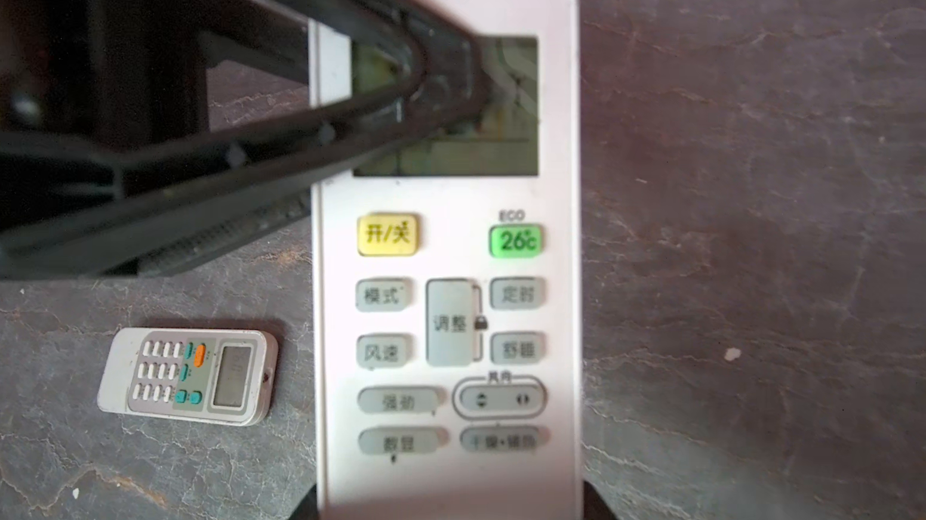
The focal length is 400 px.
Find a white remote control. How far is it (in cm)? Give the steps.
Pixel: (448, 228)
Edges: (315, 296), (580, 294)
Size in pixels = sqrt((580 - 315)^2 + (296 - 294)^2) = 265 px
Real size ≈ 5.4 cm
Depth = focal length * real size / size in pixels = 400 * 5.4 / 265 = 8.2 cm
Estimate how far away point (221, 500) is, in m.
0.252
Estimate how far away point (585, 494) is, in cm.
8.7
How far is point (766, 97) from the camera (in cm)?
22.7
